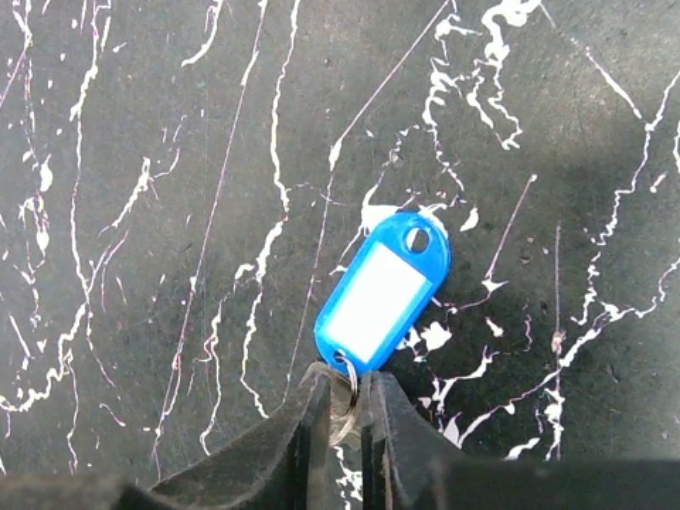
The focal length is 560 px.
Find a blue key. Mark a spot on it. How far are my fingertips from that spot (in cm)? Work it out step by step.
Where the fingertips would meet: pixel (344, 381), depth ≈ 14.9 cm
Blue key: pixel (400, 264), depth ≈ 13.7 cm
Forward = object depth − fingertip depth = 13.7 − 14.9 = -1.2 cm
Right of the fingertips ≈ 1.4 cm
Down from the fingertips ≈ -3.0 cm
Distance = √(forward² + right² + down²) = √((-1.2)² + 1.4² + (-3.0)²) = 3.5 cm
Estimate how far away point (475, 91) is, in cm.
12.6
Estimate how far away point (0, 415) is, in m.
0.234
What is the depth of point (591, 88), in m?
0.116
